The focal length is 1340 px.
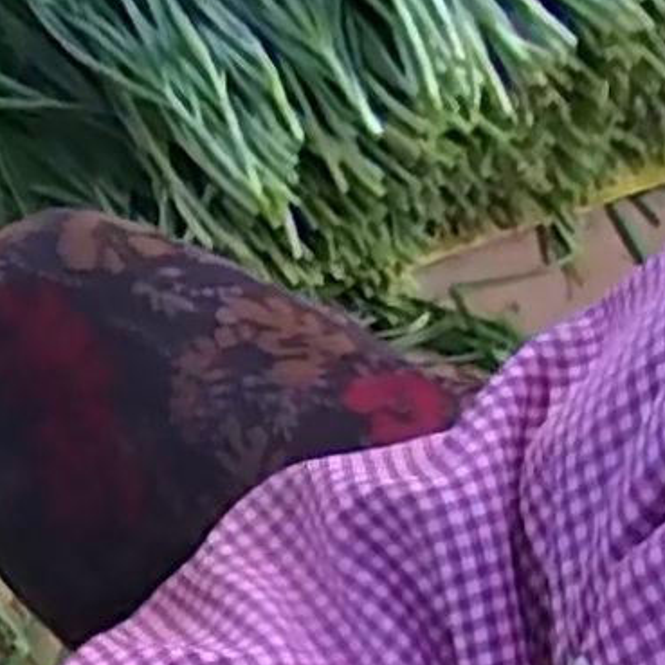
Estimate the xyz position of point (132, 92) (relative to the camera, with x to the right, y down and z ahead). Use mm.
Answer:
(-122, -145, 821)

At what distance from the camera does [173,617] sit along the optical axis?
0.39 meters

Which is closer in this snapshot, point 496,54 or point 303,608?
point 303,608

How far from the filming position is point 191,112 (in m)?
0.78

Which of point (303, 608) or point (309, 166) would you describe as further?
point (309, 166)

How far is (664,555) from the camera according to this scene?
0.920 ft

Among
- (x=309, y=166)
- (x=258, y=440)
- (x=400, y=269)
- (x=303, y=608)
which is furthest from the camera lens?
(x=400, y=269)

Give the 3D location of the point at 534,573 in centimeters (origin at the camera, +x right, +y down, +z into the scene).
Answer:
(5.5, 6.6, 36.8)

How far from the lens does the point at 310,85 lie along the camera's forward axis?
79.7cm

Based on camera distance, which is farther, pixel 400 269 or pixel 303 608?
pixel 400 269

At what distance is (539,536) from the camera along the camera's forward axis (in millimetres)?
370

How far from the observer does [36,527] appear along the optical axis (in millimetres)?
449

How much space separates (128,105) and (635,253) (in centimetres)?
34.7

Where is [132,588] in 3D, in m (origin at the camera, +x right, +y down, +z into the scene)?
(-0.069, 0.088, 0.451)

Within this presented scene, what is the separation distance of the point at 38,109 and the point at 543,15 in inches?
12.50

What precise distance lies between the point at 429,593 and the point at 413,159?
0.45 metres

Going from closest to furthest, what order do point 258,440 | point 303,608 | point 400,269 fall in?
1. point 303,608
2. point 258,440
3. point 400,269

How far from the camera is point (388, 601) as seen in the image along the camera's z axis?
369 mm

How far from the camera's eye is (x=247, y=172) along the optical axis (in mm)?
772

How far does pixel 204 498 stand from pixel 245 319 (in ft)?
0.21

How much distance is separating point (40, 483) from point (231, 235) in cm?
37.0

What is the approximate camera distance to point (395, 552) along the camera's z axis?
0.38 m

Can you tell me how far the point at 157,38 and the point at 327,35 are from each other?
125mm
